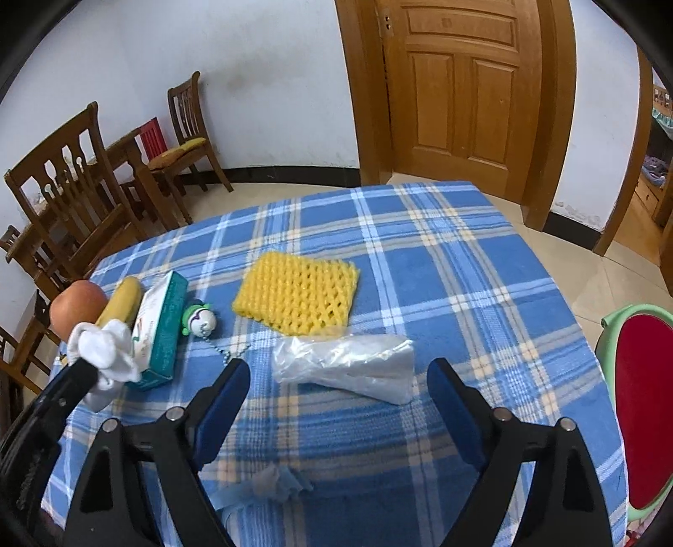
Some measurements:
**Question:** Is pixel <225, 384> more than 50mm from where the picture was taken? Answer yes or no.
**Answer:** yes

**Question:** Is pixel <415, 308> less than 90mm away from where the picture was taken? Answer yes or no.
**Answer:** no

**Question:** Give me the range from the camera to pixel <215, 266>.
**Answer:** 219mm

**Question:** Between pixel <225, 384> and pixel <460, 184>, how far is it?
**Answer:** 306mm

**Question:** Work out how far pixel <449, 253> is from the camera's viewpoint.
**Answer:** 191mm

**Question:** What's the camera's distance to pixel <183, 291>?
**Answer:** 179mm

